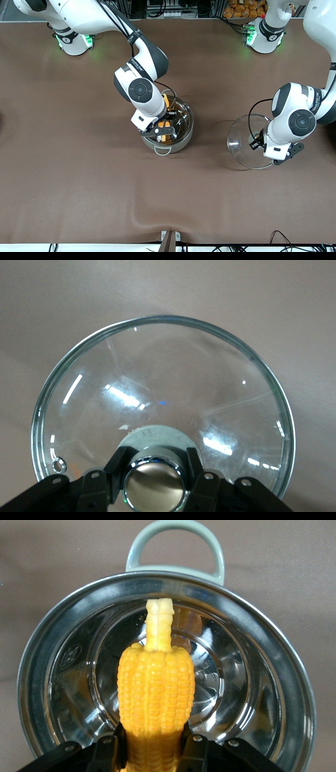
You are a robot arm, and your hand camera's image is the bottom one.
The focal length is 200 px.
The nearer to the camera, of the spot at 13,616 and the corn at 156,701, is the corn at 156,701.
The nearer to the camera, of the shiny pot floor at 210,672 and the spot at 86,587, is the spot at 86,587.
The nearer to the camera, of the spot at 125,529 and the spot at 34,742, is the spot at 34,742.
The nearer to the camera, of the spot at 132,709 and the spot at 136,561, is the spot at 132,709.
